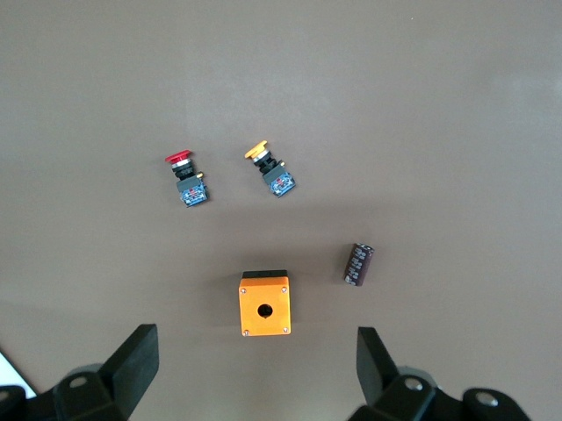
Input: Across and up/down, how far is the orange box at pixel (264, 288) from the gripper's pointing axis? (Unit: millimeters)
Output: Left: 13 mm, down: 89 mm
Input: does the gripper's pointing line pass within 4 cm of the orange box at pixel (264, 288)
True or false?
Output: False
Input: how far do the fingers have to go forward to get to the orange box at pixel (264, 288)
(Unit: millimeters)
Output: 317 mm
